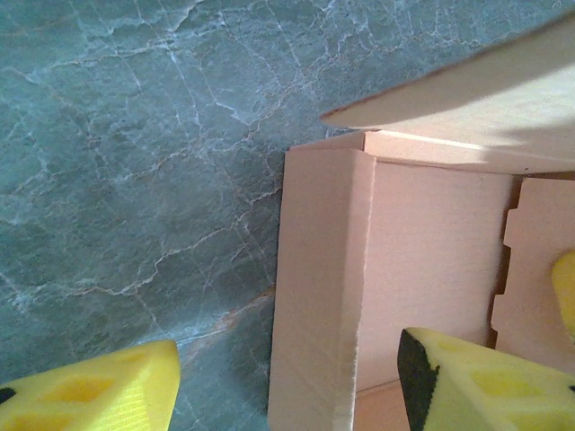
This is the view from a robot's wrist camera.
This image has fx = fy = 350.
> Is pixel [256, 404] further away from the camera than pixel [202, 36]?
(A) Yes (B) No
(A)
> Pixel [459, 188]: less than 30 centimetres from camera?
(A) No (B) Yes
(B)
> Report the depth value at pixel [431, 319].
(A) 16.7 centimetres (B) 7.8 centimetres
(A)
> Could you estimate how far pixel [252, 181] is from the camera?
(A) 5.5 centimetres (B) 11.6 centimetres
(B)
